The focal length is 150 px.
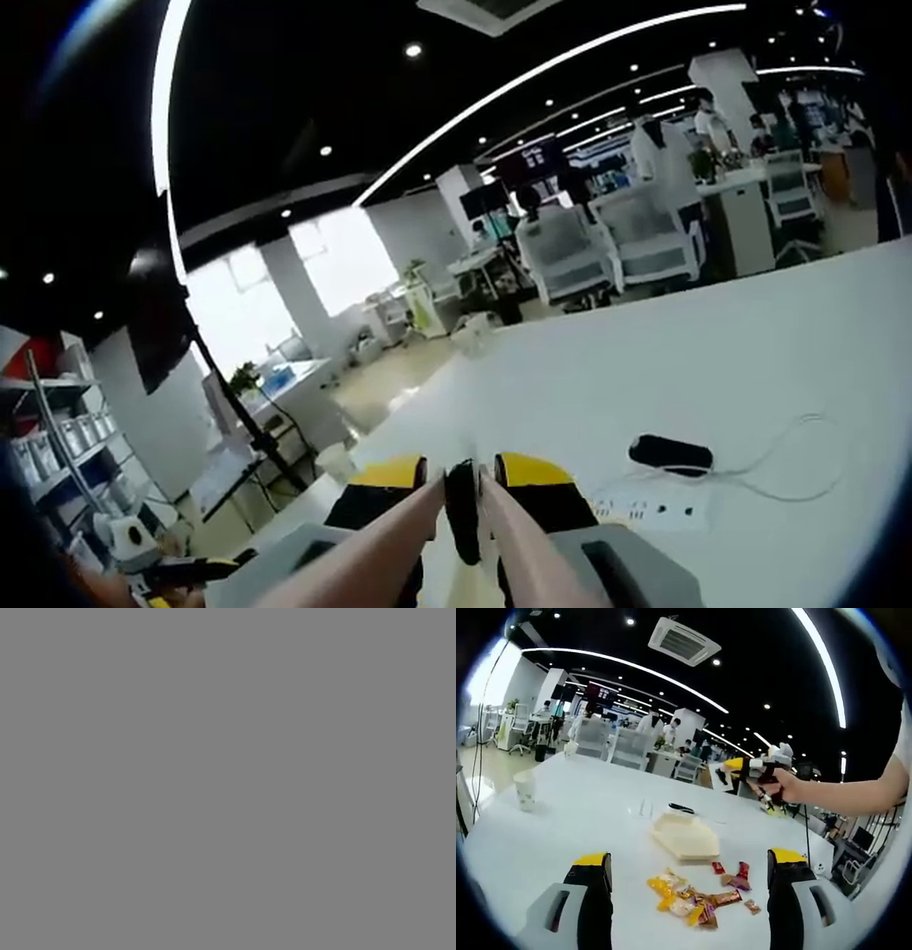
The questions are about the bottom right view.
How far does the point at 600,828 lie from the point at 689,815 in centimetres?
37.3

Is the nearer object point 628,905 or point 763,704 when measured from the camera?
point 628,905

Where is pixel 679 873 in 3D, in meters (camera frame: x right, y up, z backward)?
(-0.017, -0.201, -0.290)

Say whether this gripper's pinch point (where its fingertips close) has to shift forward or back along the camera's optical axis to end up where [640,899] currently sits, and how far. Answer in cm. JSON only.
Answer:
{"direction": "forward", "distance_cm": 6.8}

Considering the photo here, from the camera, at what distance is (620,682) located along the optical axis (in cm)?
404.1

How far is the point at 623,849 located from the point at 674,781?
810 millimetres

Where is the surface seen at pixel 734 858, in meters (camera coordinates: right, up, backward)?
(0.148, -0.238, -0.416)

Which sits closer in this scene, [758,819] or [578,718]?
[758,819]

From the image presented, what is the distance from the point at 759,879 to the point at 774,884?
1.248ft

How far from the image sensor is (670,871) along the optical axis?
0.277 m

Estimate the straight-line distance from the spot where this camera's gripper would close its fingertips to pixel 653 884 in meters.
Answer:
0.184

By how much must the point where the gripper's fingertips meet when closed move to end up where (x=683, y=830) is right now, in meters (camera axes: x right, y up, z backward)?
(-0.008, -0.104, -0.347)

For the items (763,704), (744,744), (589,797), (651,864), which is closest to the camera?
(651,864)

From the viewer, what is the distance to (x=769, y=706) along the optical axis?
3.171 meters

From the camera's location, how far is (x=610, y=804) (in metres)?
0.452

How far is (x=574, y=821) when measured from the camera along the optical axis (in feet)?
0.961

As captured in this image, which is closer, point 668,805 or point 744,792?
point 668,805

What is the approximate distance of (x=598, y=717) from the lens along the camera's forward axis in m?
1.555

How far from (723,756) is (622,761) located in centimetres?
399.7

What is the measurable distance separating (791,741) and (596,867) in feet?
18.608

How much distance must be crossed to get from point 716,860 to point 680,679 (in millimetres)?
3998

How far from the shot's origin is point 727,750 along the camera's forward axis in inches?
208.89

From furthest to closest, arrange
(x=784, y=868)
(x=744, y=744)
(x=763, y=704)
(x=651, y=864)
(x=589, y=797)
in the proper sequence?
(x=744, y=744), (x=763, y=704), (x=589, y=797), (x=651, y=864), (x=784, y=868)

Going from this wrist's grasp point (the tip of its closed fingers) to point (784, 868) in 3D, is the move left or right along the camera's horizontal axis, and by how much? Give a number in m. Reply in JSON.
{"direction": "right", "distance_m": 0.066}

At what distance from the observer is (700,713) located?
536.3 centimetres

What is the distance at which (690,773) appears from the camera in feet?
10.691

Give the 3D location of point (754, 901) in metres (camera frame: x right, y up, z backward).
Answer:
(0.155, -0.274, -0.241)
